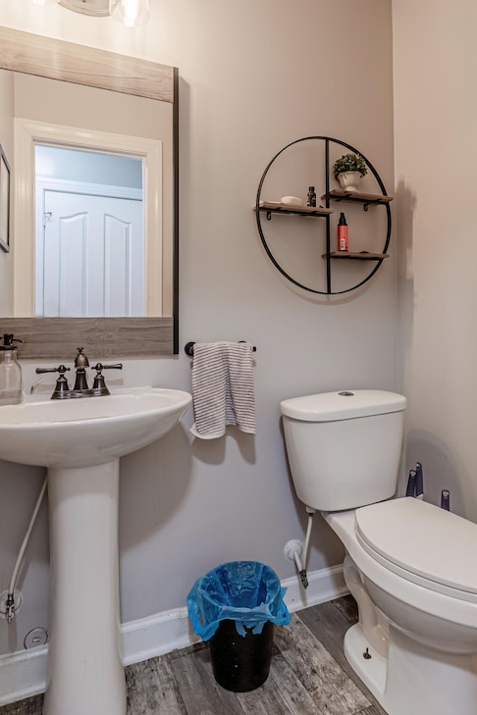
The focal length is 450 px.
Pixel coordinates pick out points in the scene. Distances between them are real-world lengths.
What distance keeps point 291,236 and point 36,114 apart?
90 centimetres

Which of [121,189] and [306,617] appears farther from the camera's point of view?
[306,617]

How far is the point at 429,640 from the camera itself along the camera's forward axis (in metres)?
1.11

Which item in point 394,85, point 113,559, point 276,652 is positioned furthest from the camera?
point 394,85

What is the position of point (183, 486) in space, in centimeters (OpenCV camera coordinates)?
(-18, 43, 154)

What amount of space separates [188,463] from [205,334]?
44 cm

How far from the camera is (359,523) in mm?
1306

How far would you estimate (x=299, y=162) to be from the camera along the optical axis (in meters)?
1.66

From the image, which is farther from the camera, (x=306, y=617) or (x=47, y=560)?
(x=306, y=617)

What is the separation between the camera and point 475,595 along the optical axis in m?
1.01

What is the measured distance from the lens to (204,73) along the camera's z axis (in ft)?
4.91

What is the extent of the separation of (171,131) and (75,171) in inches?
13.3

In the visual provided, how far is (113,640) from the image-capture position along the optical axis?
122 cm

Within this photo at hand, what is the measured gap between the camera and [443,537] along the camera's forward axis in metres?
1.20

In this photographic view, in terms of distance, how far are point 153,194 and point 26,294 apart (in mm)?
494

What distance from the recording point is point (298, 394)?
5.56ft

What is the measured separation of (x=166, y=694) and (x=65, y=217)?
1415 mm

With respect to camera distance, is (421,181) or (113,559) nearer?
(113,559)

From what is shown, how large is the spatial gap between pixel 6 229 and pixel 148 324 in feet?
1.58

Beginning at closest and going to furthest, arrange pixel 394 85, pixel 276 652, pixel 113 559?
pixel 113 559 < pixel 276 652 < pixel 394 85

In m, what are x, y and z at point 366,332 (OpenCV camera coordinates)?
(0.52, -0.10, 1.82)

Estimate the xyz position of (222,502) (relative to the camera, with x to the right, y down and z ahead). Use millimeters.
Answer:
(-55, 501, 1602)

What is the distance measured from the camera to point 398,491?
192cm
